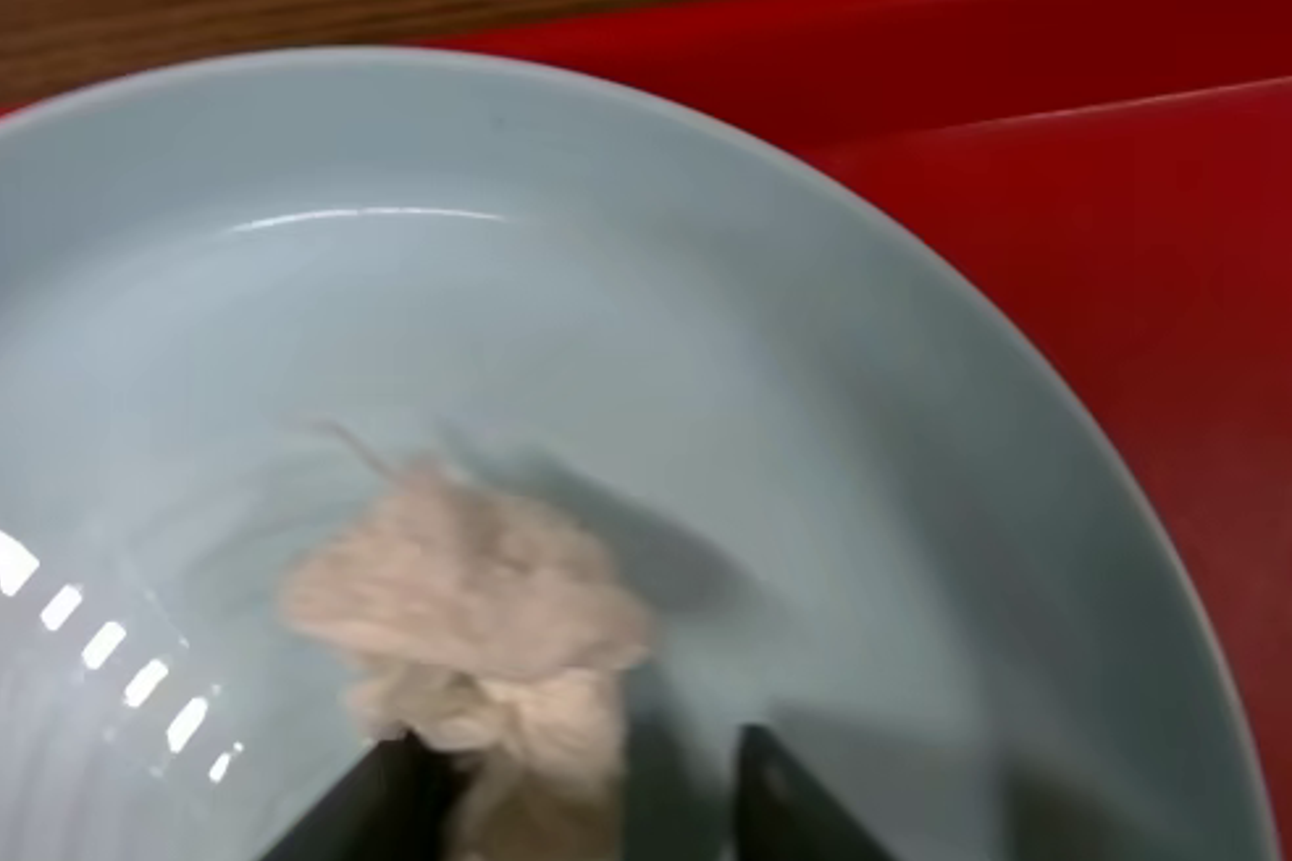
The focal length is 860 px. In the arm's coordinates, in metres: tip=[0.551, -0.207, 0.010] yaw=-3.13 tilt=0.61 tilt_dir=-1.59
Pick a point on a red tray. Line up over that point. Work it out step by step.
Red tray: pixel (1146, 150)
Where the gripper would land: (580, 768)
Error right in the image ~ 0.079 m
Error up in the image ~ 0.081 m
Image right, in the arm's axes = (cos(yaw), sin(yaw)) = (cos(-3.13), sin(-3.13)) = (-1.000, -0.012)
Image up, in the arm's axes = (-sin(yaw), cos(yaw)) = (0.012, -1.000)
Move = error right * image right + error up * image up = 0.079 * (-1.000, -0.012) + 0.081 * (0.012, -1.000) = (-0.078, -0.082) m
Goal = tip + move = (0.551, -0.207) + (-0.078, -0.082) = (0.473, -0.289) m
Distance to move = sqrt((-0.078)**2 + (-0.082)**2) = 0.113 m
Lined up to begin with (within 0.02 m)? 0.113 >= 0.02, so no
